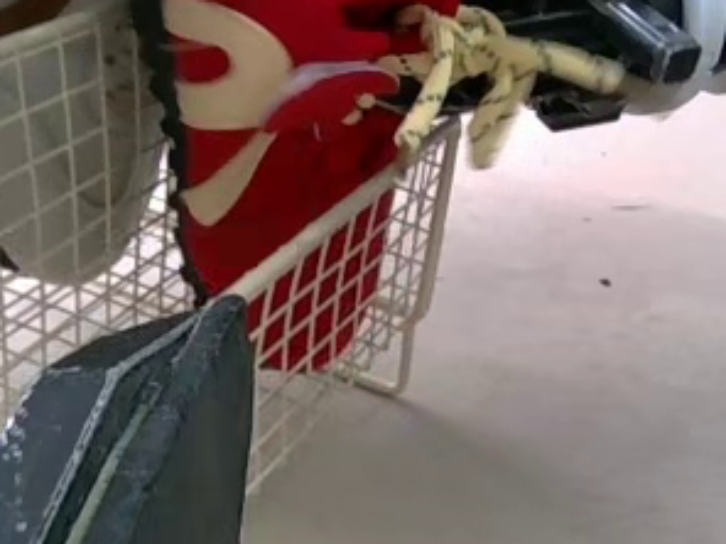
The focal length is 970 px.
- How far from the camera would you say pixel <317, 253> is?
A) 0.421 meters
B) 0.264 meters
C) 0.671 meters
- B
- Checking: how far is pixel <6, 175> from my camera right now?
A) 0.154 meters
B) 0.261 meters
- B
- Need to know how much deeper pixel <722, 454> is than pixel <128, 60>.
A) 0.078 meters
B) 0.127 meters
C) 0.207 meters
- A
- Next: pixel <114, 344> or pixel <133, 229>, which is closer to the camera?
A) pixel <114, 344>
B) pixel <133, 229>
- A
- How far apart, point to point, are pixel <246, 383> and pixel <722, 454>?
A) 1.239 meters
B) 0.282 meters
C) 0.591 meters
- B
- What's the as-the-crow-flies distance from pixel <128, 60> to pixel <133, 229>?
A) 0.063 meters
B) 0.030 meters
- A
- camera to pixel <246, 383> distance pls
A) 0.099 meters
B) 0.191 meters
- A
